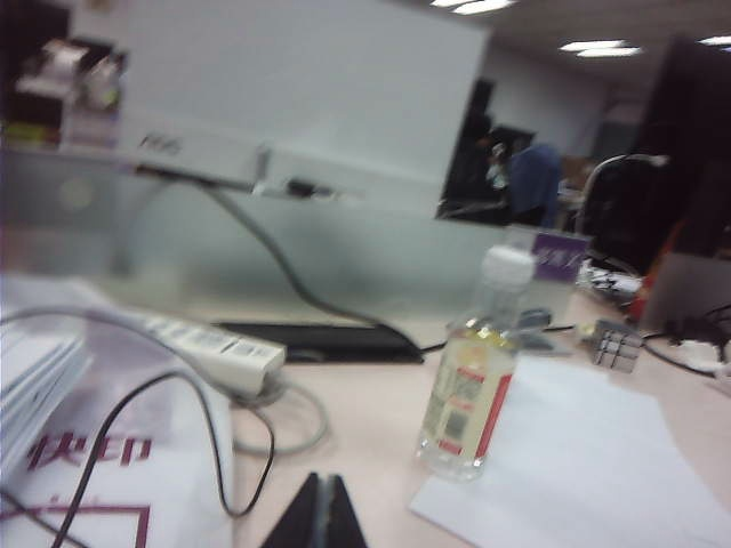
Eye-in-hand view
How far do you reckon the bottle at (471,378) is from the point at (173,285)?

42.4 cm

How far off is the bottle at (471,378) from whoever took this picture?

42.4 cm

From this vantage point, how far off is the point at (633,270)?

120.6 cm

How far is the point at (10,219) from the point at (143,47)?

34.3 cm

